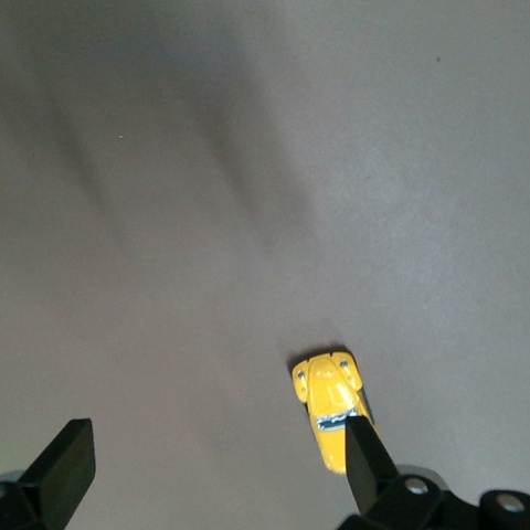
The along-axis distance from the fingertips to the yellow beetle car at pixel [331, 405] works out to 0.126 m.
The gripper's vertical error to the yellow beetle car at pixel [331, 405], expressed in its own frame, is 0.052 m down.
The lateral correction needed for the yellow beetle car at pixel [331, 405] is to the right.
